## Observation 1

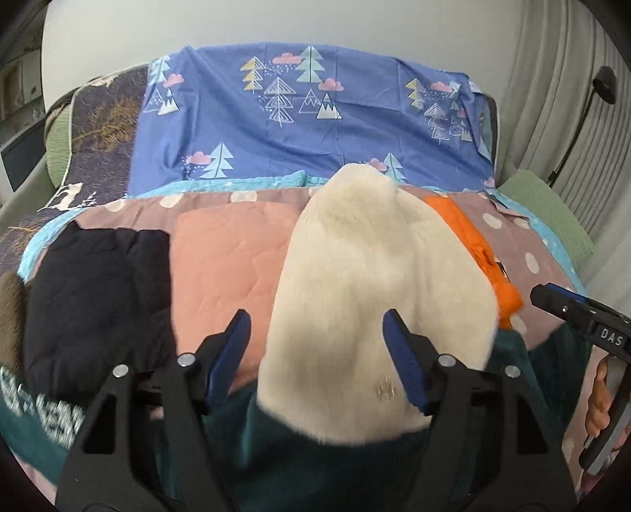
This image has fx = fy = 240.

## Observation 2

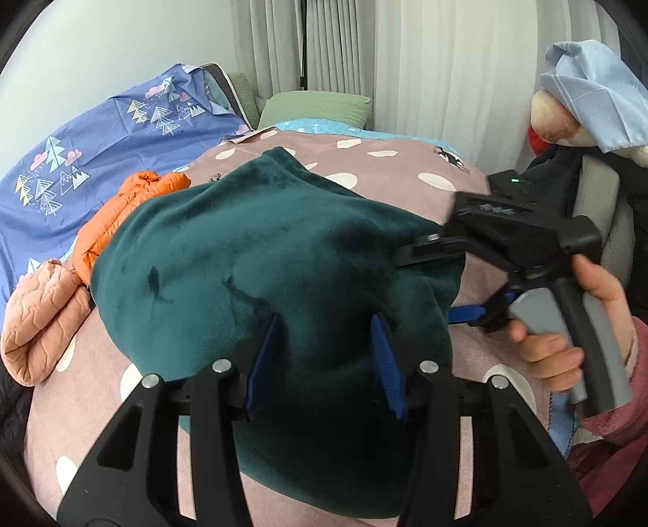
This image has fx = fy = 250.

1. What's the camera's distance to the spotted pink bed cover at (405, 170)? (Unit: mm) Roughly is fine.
390 mm.
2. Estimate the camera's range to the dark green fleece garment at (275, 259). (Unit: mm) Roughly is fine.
130 mm.
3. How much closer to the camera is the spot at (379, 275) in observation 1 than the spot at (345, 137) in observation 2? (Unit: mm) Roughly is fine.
456 mm.
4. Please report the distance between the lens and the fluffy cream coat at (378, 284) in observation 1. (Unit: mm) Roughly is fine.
193 mm.
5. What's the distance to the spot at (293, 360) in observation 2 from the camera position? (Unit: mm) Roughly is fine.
107 mm.
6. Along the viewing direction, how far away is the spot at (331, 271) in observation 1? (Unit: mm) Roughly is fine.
198 mm.
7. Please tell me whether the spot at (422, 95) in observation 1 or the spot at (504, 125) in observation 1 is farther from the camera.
The spot at (504, 125) in observation 1.
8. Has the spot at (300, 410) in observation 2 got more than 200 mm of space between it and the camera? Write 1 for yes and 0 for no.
0
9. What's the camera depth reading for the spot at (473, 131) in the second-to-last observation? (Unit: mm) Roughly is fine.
778 mm.
